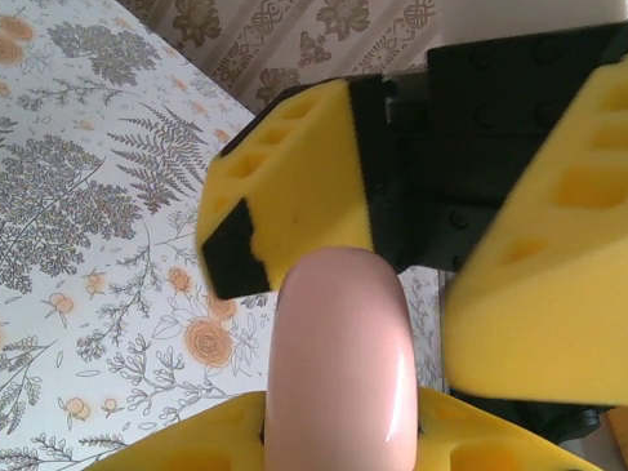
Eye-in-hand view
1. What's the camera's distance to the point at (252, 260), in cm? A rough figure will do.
~11 centimetres
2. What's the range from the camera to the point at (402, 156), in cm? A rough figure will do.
~16 centimetres
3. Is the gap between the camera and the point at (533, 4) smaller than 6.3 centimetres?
no
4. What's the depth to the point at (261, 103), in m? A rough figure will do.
~0.71 metres
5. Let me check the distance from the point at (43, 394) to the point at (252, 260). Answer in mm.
~230 millimetres
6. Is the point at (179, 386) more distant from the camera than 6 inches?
yes
